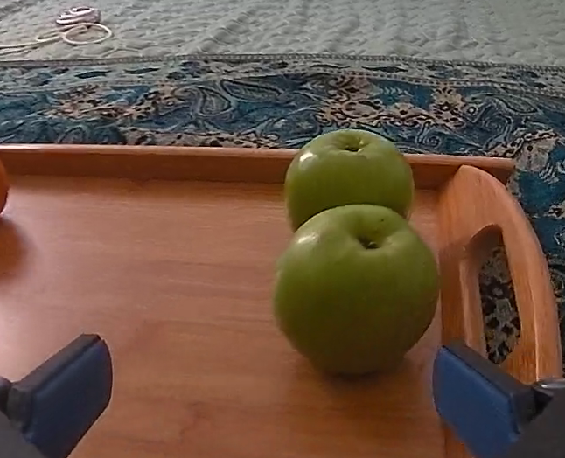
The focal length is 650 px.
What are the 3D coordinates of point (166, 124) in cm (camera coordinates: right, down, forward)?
(-8.6, -7.7, 47.3)

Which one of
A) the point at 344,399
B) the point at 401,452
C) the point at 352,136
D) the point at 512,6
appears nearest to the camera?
the point at 401,452

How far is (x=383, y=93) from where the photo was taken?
1.650ft

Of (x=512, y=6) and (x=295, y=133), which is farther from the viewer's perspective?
(x=512, y=6)

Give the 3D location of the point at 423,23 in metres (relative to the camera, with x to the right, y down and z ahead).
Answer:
(0.169, -0.245, 0.742)

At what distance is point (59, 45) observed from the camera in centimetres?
73.5

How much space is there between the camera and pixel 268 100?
1.648 feet

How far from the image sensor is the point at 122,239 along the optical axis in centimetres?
32.2

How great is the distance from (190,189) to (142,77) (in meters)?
0.248

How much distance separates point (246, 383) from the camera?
23.3 cm

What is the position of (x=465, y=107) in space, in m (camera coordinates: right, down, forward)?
(0.137, -0.090, 0.468)

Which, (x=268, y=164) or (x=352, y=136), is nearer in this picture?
(x=352, y=136)

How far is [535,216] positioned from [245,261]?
6.12 inches

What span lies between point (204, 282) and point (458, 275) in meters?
0.110

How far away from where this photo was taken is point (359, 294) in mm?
207

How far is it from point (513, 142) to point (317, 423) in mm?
271

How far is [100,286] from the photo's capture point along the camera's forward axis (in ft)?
0.947

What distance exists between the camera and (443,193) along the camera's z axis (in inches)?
13.36

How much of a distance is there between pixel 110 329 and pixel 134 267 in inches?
1.80

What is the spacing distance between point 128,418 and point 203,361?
3.8 centimetres

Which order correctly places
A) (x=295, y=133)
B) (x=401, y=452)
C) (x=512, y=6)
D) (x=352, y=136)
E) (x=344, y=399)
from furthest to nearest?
(x=512, y=6) > (x=295, y=133) > (x=352, y=136) > (x=344, y=399) > (x=401, y=452)

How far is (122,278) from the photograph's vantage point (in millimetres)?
293

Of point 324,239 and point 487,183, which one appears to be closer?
point 324,239
